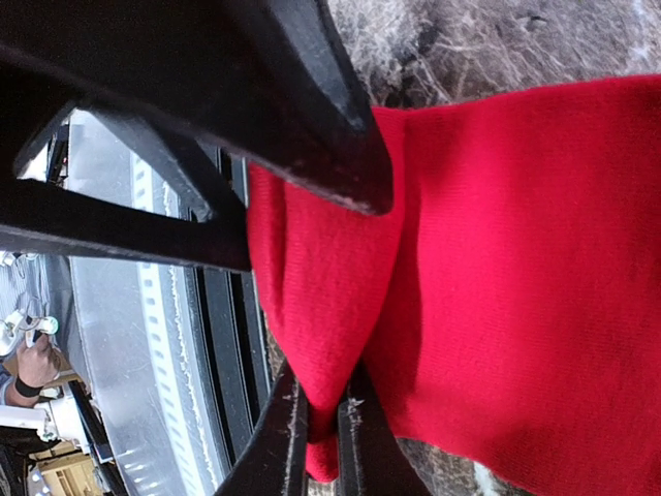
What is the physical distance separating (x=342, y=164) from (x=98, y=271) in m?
0.338

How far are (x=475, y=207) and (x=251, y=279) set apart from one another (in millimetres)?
84

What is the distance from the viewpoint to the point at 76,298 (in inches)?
17.85

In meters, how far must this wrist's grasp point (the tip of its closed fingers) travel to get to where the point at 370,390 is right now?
0.020

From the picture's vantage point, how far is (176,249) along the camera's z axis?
0.230 feet

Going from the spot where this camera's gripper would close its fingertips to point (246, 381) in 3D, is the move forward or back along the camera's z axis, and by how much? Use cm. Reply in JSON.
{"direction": "forward", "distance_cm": 5.6}

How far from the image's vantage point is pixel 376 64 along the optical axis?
8.2 centimetres

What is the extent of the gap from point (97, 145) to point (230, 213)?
29.8cm

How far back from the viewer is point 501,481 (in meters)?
0.066

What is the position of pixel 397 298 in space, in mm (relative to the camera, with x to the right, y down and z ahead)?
(17, 11, 78)

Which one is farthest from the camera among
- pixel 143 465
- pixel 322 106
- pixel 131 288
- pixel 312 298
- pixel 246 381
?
pixel 143 465

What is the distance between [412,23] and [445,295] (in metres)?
0.065

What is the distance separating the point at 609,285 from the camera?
4.6 cm

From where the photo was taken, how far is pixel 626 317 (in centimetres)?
4.4

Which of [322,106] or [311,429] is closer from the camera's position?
[322,106]

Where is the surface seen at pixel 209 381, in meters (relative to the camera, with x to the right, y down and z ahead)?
(-0.054, 0.065, 0.159)

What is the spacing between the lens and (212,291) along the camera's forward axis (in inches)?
5.74

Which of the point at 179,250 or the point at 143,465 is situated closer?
the point at 179,250

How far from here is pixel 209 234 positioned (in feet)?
0.256

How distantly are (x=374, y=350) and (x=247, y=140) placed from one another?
0.062 metres

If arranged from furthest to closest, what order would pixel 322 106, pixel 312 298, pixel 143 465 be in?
pixel 143 465 > pixel 312 298 > pixel 322 106

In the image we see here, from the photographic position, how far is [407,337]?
0.077 m

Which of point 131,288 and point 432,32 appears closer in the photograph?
point 432,32

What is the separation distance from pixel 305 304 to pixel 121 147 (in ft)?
0.747

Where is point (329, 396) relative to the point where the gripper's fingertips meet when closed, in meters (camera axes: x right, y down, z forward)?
(0.001, 0.000, -0.012)

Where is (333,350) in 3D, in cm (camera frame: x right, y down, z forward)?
(0.3, 2.0, 6.8)

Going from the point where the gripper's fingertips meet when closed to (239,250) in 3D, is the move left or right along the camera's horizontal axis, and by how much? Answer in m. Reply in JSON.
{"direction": "left", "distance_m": 0.021}
